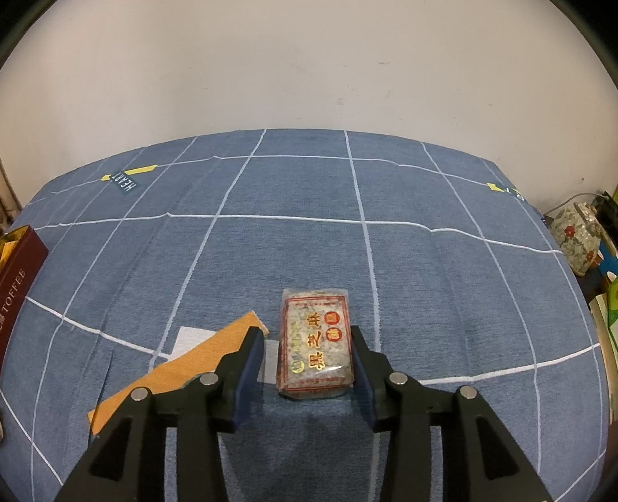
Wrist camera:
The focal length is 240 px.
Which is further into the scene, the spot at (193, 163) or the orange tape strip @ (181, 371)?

The spot at (193, 163) lies farther out.

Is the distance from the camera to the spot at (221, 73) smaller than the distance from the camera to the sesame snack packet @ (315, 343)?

no

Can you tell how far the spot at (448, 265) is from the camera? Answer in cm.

Its depth is about 16cm.

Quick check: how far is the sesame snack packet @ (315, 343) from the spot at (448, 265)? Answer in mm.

The distance is about 123mm.

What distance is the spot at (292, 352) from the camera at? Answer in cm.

Approximately 10cm.

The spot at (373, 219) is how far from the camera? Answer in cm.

Around 20cm.

